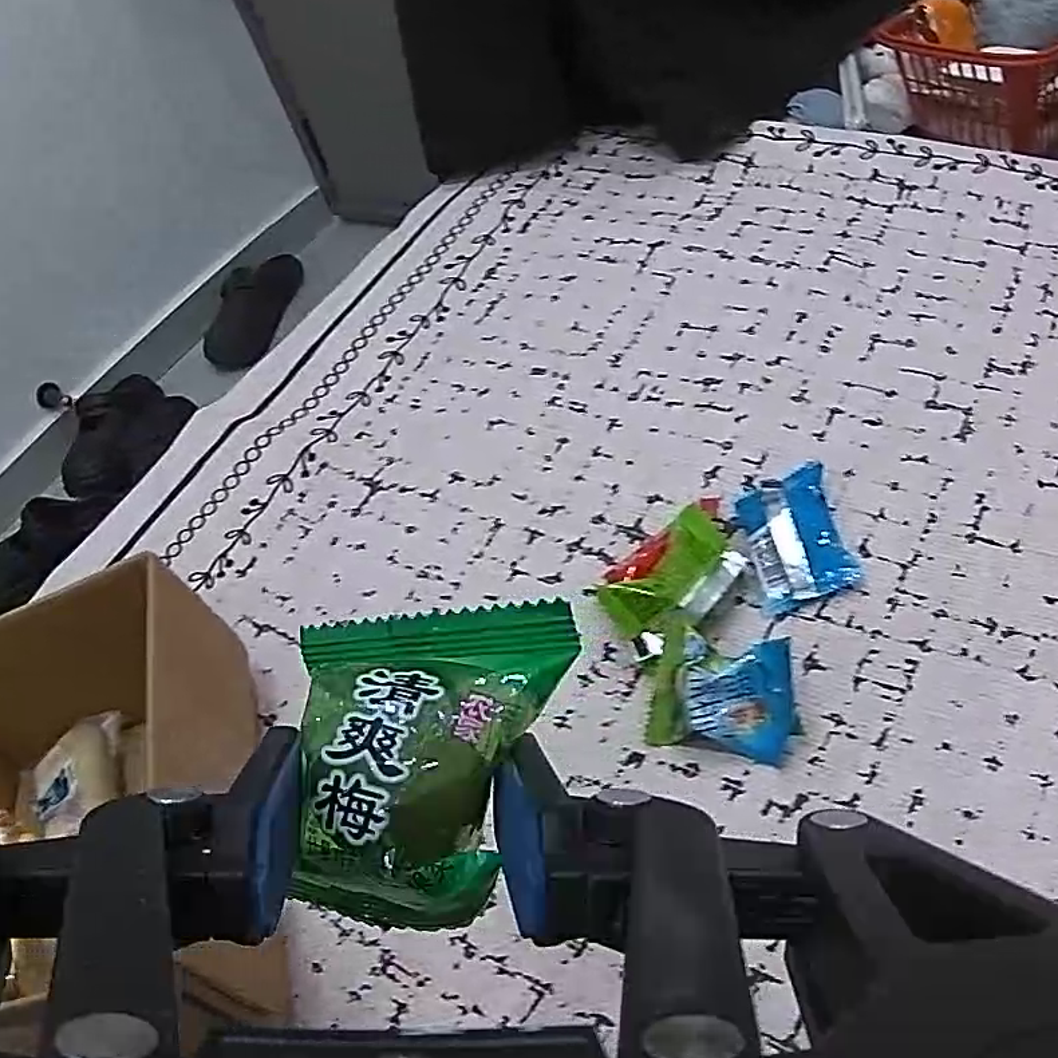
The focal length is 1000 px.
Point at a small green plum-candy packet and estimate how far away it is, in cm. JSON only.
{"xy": [421, 741], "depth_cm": 13.0}
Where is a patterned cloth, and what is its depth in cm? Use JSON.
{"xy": [975, 327], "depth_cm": 44.7}
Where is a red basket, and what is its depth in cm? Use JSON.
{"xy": [1005, 77], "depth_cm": 50.2}
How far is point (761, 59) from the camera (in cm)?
62.6
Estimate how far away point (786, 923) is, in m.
0.083
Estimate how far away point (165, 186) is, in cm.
157.8
